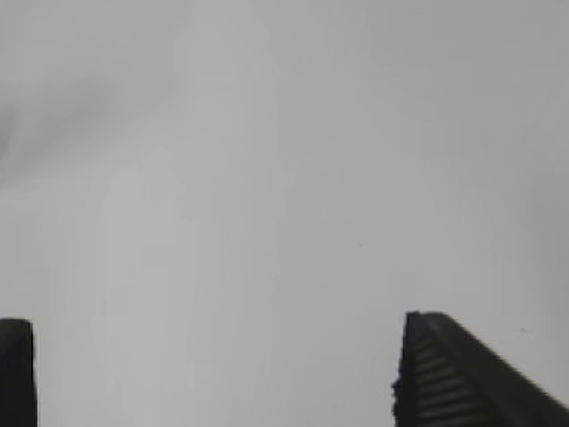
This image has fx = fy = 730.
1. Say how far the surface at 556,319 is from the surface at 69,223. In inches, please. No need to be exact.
11
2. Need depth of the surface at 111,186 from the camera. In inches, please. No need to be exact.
17
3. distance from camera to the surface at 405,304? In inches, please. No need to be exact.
15
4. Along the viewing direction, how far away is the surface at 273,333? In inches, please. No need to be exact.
15
